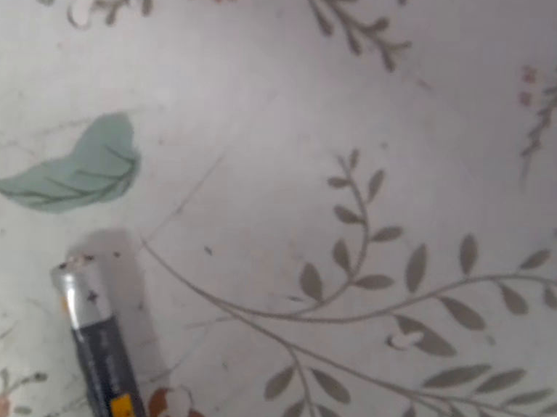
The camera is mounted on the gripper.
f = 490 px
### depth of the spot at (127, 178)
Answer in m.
About 0.083 meters from the camera.

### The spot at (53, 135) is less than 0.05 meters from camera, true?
No

